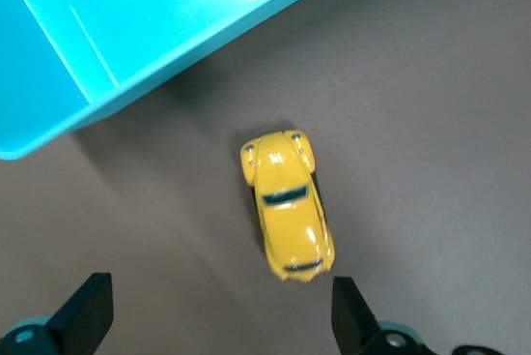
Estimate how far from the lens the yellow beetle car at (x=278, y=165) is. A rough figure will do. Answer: Seen from the camera, the yellow beetle car at (x=278, y=165) lies at a depth of 23 cm.
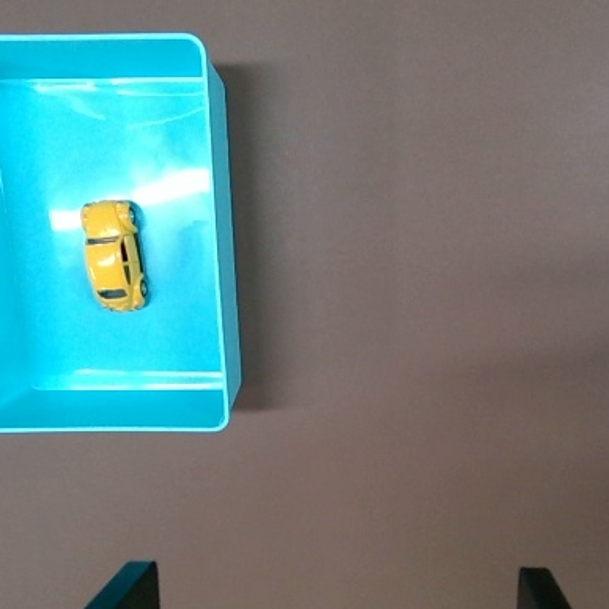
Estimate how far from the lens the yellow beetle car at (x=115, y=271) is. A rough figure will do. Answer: Seen from the camera, the yellow beetle car at (x=115, y=271) lies at a depth of 56 cm.
